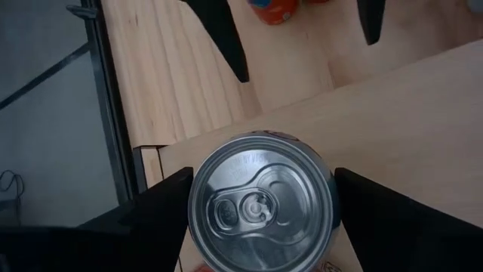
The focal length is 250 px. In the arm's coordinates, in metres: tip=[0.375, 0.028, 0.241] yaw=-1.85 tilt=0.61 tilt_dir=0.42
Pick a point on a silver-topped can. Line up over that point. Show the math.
Silver-topped can: pixel (260, 204)
Where the gripper would land: (265, 180)
Offset right in the picture ≈ 0.007 m, after correcting for the viewing angle (in raw pixels, the point is left of the landing spot)
Offset up in the picture ≈ -0.005 m
Picture right, in the arm's axes = (cos(yaw), sin(yaw)) = (cos(-1.85), sin(-1.85)) = (-0.276, -0.961)
Picture up, in the arm's axes = (-sin(yaw), cos(yaw)) = (0.961, -0.276)
Move = offset right * picture right + offset up * picture up = 0.007 * (-0.276, -0.961) + (-0.005) * (0.961, -0.276) = (-0.007, -0.005) m
Target = tip + move = (0.375, 0.028) + (-0.007, -0.005) = (0.368, 0.023) m
Distance to move = sqrt((-0.007)^2 + (-0.005)^2) = 0.009 m
Already lined up (within 0.02 m)? 0.009 < 0.02, so yes
